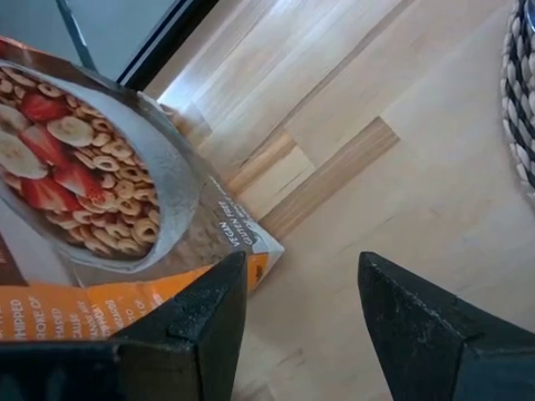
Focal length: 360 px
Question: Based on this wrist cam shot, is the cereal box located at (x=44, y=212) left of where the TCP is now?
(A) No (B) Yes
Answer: B

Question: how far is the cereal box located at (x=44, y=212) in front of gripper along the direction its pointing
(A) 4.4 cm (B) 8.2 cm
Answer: A

